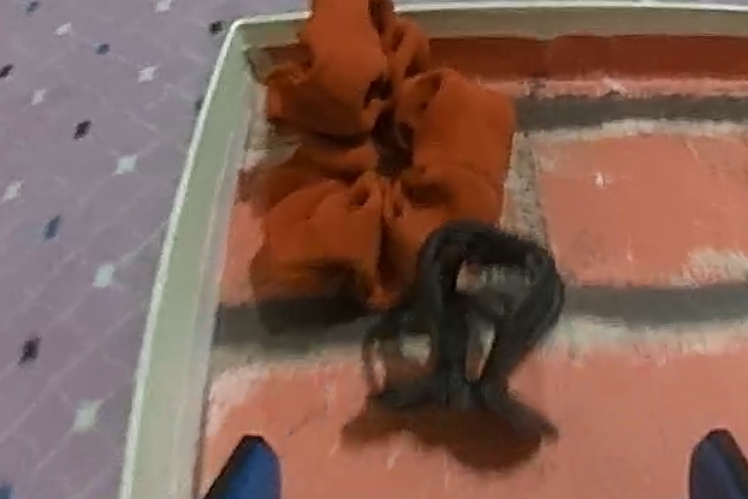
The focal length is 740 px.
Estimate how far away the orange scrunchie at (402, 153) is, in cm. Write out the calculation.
True span ≈ 6.6 cm
Edges: (283, 130), (508, 164)
Span in the image = √((508 − 283)² + (164 − 130)²) = 228 px
Depth = focal length × true span / span in the image = 740 × 6.6 / 228 = 21.4 cm
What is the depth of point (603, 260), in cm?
21.8
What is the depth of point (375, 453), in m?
0.18
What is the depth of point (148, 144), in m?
0.25
